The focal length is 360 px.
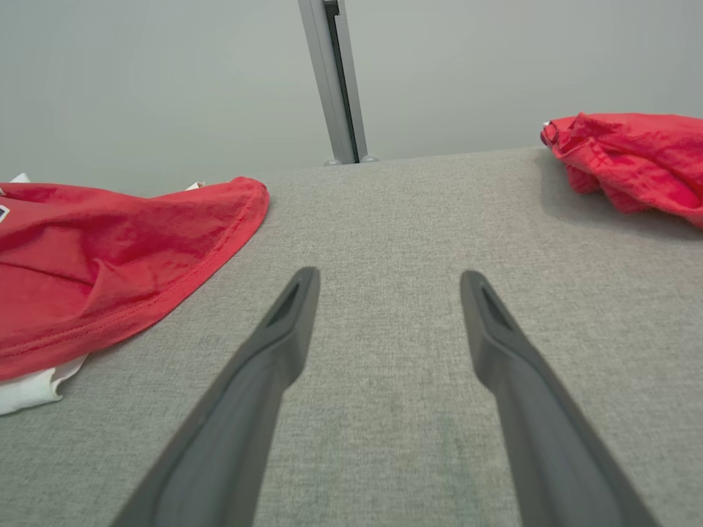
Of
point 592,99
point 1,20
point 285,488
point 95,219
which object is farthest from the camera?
point 1,20

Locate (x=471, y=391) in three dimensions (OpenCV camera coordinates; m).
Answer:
(0.052, 0.056, 0.151)

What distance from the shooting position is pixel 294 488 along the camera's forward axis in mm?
139

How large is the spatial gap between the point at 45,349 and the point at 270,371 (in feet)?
0.594

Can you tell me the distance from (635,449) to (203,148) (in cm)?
73.2

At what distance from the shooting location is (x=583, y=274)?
189mm

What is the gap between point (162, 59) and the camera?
588mm

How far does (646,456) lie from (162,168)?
2.651 feet

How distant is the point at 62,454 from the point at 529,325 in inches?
8.84

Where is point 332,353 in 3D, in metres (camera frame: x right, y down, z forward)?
(-0.009, 0.045, 0.180)

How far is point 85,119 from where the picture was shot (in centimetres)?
67.8

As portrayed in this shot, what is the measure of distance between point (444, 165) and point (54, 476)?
33.5cm

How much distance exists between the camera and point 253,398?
0.068m

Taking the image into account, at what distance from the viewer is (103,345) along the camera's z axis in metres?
0.208

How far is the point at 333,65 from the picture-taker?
566 mm

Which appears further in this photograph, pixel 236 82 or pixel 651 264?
pixel 236 82

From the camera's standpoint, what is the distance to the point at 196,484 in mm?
56

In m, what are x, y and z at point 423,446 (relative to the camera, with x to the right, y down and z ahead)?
(0.028, 0.073, 0.140)

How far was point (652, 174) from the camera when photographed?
194 millimetres

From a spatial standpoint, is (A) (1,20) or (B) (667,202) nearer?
(B) (667,202)

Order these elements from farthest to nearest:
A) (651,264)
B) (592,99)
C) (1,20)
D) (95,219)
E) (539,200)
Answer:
(1,20) → (592,99) → (539,200) → (95,219) → (651,264)

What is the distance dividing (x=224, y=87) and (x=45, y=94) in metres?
0.329

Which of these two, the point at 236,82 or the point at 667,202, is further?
the point at 236,82
